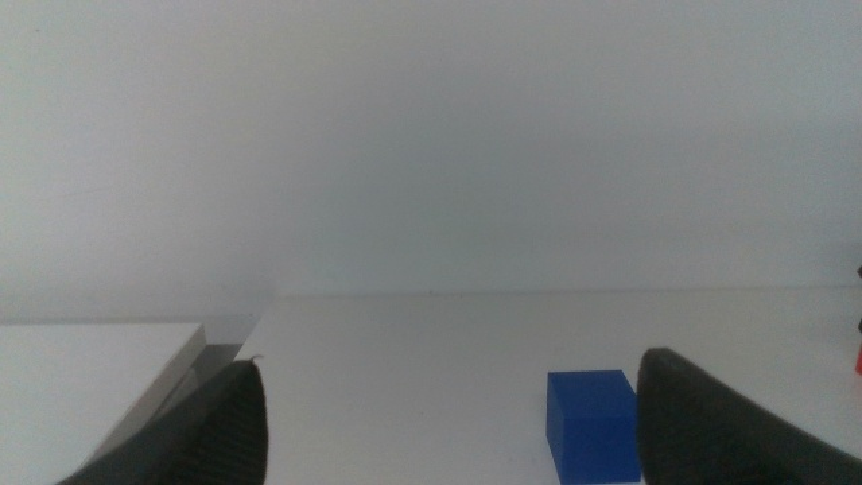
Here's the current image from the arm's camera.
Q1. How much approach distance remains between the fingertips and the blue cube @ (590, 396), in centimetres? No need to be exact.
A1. 22

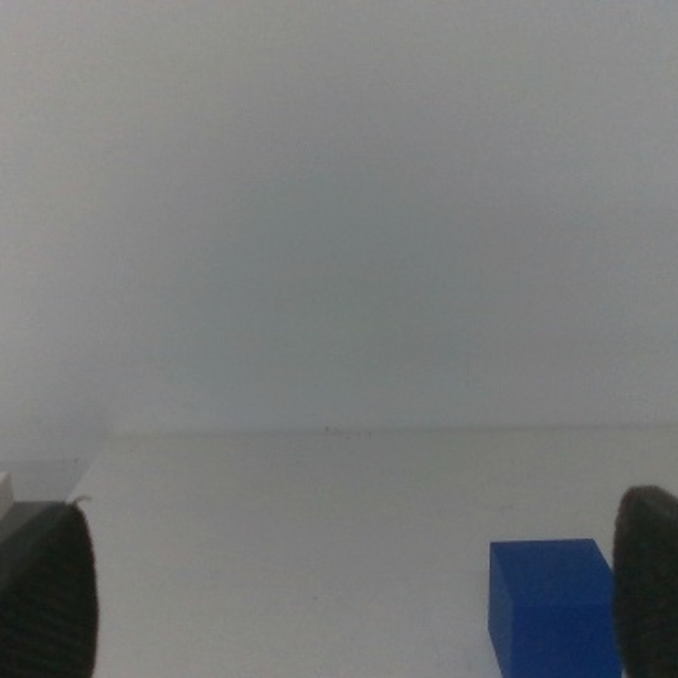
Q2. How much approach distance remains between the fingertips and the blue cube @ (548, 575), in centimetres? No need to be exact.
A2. 22

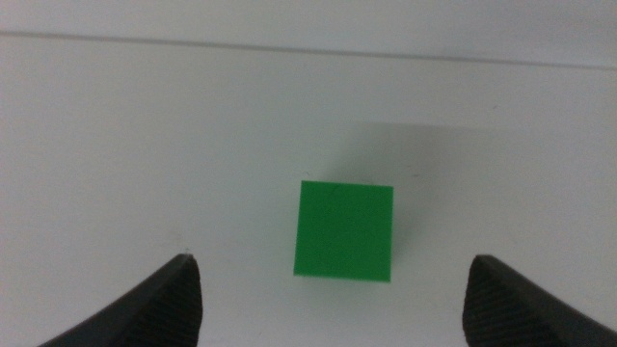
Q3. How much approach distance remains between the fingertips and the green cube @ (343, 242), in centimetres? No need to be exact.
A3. 11

